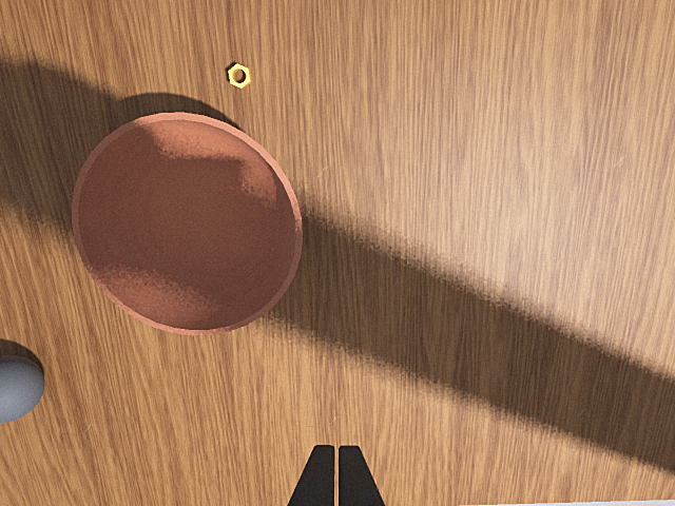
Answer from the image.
[request] If I wanted my jaws lined up with the ball near x=19, y=387, how far would I slide sideways? A rough figure will do.
[reply] 170 millimetres left
[request] If I wanted my jaws lined up with the nut near x=234, y=71, how far would I slide sideways? A rough figure will do.
[reply] 49 millimetres left
[request] If I wanted my jaws lined up with the bowl near x=187, y=224, how far would I slide sideways? A rough figure will do.
[reply] 79 millimetres left
[request] If I wanted my jaws lined up with the spot at x=73, y=302, how far would I slide sideways? A rough figure will do.
[reply] 150 millimetres left
